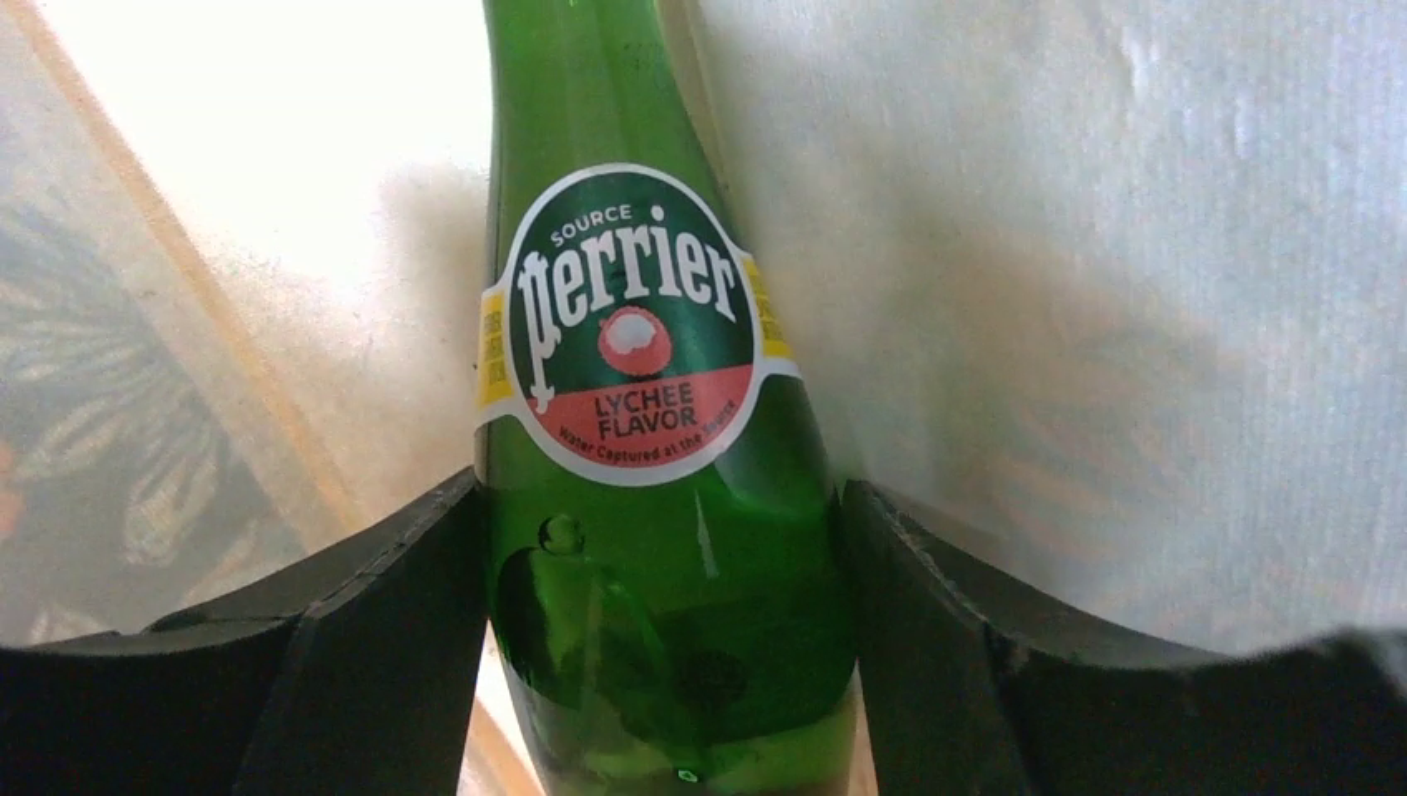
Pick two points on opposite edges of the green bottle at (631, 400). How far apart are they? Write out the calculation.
Actual span ≈ 5.4 cm
Edges: (482, 415), (802, 384)
Span in the image = √((802 - 482)² + (415 - 384)²) = 321 px
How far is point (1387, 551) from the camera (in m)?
0.121
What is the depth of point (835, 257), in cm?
13.1
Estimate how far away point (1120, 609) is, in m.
0.144
